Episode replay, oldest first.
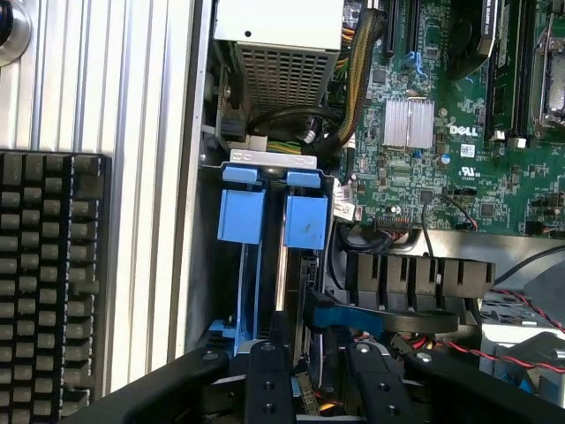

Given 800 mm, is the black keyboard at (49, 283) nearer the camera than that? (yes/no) yes
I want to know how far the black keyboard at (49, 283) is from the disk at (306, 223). The segment joining the black keyboard at (49, 283) and the disk at (306, 223) has a length of 256 mm.
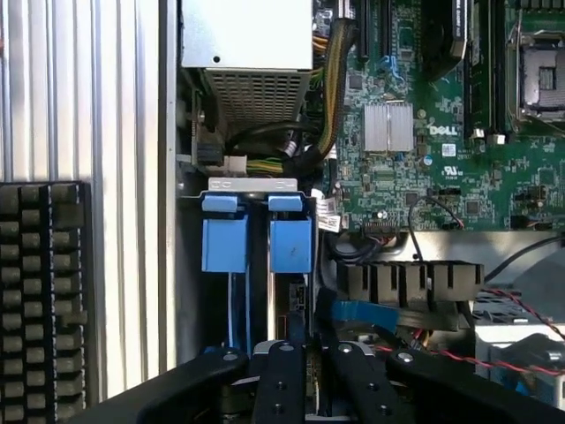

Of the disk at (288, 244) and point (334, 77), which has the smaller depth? Between the disk at (288, 244) and point (334, 77), the one that comes first in depth is the disk at (288, 244).
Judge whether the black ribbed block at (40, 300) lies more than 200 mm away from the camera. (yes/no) yes
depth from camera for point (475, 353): The distance from the camera to point (475, 353) comes out to 239 mm.
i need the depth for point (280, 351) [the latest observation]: The scene depth at point (280, 351) is 104 mm.
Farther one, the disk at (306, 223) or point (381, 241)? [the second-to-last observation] Between the disk at (306, 223) and point (381, 241), the greater distance from the camera belongs to point (381, 241).
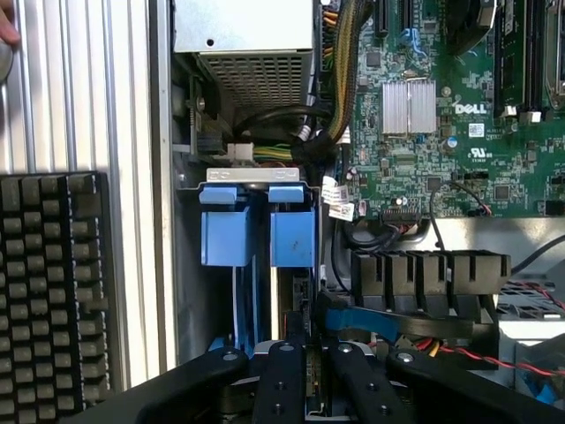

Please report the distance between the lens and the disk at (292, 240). The range from the camera to the disk at (292, 240) is 167 mm.
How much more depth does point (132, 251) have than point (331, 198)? Measured from the camera, point (132, 251) sits behind point (331, 198) by 93 mm.
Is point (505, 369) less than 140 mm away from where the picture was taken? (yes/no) no
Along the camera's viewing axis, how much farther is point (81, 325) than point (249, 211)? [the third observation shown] Subtracting the depth of point (249, 211) from that of point (81, 325) gives 126 mm.
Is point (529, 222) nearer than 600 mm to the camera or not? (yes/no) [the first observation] yes
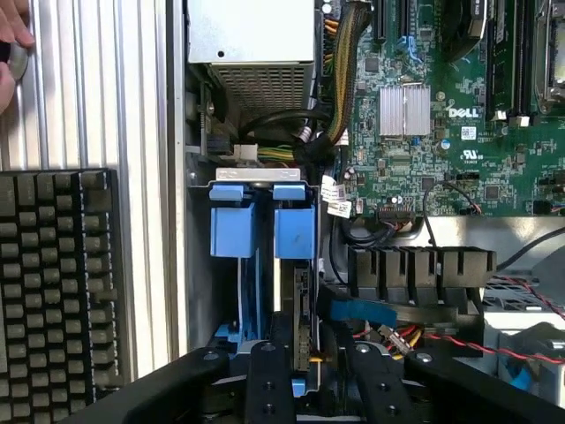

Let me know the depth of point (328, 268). The camera is separated from point (328, 268) by 330 mm.
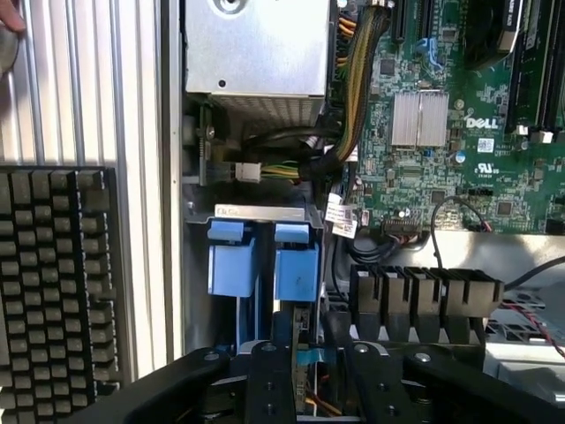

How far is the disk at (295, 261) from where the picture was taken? The distance from the camera to the disk at (295, 261) comes out to 175 mm.
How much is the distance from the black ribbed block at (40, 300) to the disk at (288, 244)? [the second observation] A string stretched from the black ribbed block at (40, 300) to the disk at (288, 244) would measure 248 mm.
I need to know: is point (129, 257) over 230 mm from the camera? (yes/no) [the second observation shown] yes
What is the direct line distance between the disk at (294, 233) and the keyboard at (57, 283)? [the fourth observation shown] As the crow flies, the disk at (294, 233) to the keyboard at (57, 283) is 266 mm.
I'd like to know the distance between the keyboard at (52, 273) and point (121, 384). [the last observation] The segment joining the keyboard at (52, 273) and point (121, 384) has a length of 131 mm.
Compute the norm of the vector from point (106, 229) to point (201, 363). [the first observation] The Euclidean distance from point (106, 229) to point (201, 363) measures 269 mm.
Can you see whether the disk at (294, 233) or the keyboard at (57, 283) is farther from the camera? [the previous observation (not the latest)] Of the pair the disk at (294, 233) and the keyboard at (57, 283), the one farther out is the keyboard.
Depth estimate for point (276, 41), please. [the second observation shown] From the lens, point (276, 41) is about 165 mm away.
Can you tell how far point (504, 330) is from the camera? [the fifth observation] Point (504, 330) has a depth from the camera of 257 mm.
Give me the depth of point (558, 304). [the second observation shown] The range from the camera to point (558, 304) is 252 mm.
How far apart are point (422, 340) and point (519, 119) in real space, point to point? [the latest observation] The vector from point (422, 340) to point (519, 119) has a length of 192 mm.
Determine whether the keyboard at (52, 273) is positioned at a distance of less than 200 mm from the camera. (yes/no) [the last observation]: no
